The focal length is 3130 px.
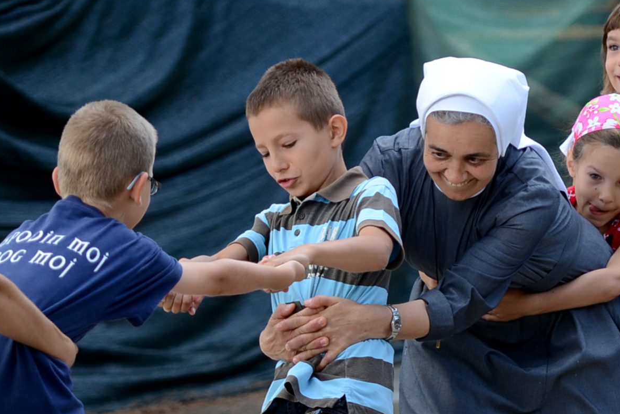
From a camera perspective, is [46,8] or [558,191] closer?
[558,191]

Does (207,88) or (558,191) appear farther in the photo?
(207,88)

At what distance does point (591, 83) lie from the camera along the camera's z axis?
17267 millimetres

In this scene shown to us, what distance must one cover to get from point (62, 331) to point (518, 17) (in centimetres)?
1115

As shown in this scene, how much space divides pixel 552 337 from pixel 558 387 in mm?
131

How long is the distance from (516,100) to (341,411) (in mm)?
733

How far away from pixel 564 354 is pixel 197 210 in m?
8.51

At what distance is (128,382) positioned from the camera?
14.7 m

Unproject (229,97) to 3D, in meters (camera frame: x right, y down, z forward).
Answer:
(-0.39, -0.54, 15.45)

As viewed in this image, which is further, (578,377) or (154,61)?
(154,61)

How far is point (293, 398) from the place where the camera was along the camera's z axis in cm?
650

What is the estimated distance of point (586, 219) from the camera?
6878 mm

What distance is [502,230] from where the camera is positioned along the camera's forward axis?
21.0ft

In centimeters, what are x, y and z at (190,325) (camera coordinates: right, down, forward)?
(-58, 57, 1527)

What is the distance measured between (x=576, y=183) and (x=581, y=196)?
31 millimetres

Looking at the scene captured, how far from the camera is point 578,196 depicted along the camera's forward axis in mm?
6950

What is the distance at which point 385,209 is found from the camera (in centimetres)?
632

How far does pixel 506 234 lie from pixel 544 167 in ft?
1.21

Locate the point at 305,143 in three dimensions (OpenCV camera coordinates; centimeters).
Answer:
(-1, -13, 657)

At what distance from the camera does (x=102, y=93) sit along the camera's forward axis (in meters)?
14.7

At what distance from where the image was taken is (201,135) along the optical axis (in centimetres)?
1528
